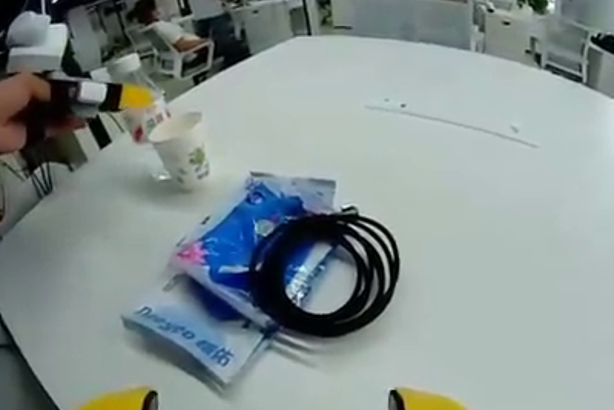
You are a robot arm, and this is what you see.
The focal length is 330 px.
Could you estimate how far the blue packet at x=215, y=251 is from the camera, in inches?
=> 11.0
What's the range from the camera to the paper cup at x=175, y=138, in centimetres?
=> 33.0
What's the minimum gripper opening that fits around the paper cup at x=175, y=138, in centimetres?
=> 5.3
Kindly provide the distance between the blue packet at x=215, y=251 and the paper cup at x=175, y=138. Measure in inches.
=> 5.6
